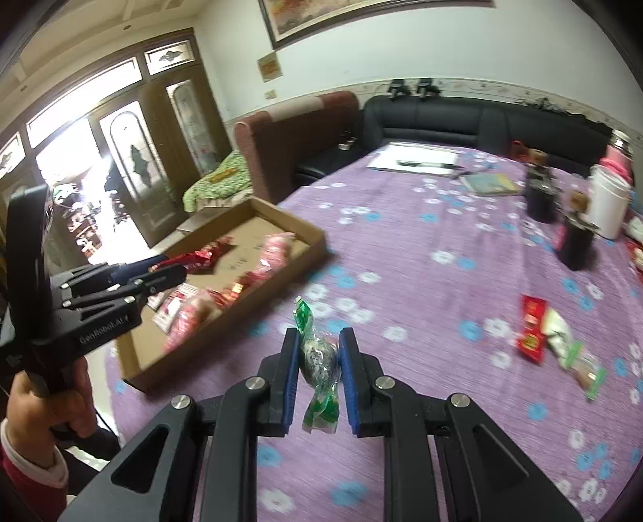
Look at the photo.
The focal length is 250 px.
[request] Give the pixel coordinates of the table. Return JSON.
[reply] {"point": [442, 281]}
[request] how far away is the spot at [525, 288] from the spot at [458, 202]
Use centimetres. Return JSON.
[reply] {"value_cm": 19.9}
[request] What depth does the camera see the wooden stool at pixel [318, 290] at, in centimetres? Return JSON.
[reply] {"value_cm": null}
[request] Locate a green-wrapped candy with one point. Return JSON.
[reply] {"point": [320, 357]}
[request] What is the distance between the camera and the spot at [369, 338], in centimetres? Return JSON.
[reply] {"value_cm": 21.9}
